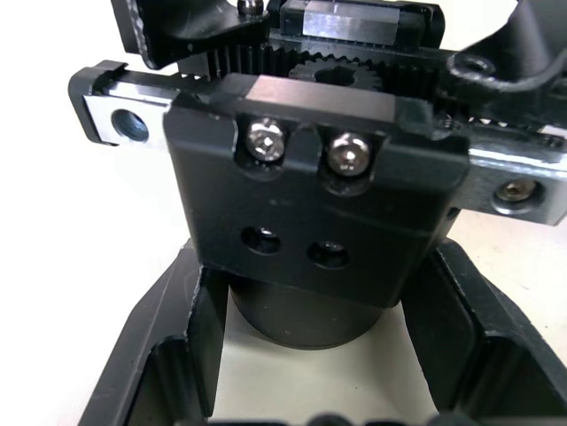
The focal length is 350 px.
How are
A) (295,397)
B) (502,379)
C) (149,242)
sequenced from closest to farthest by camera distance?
(502,379) < (295,397) < (149,242)

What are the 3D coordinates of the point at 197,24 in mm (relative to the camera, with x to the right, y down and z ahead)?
(-15, -32, 61)

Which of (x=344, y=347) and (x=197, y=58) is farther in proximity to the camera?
(x=344, y=347)

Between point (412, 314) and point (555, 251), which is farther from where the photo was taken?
point (555, 251)

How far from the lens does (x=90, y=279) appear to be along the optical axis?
0.098 meters

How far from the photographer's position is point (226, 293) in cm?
7.9

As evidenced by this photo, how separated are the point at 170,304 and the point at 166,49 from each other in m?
0.044

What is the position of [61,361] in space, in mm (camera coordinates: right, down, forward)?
(-53, 37, 83)

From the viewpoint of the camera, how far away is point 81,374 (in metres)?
0.081

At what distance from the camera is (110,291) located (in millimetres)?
95

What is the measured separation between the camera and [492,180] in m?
0.051

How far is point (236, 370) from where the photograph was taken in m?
0.084

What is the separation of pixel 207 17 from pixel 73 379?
84 millimetres

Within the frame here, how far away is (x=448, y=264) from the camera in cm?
6.5

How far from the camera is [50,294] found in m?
0.094

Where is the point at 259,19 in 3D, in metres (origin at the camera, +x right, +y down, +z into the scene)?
(-0.004, -0.034, 0.064)

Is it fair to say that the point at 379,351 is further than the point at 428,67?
Yes

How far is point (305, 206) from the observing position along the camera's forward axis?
0.156ft

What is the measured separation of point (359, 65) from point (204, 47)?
0.091 ft

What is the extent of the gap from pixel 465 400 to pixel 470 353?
0.036ft

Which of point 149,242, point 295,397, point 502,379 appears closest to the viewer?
point 502,379

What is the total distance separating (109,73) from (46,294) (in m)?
0.067

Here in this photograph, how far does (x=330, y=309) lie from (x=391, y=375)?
0.031 m
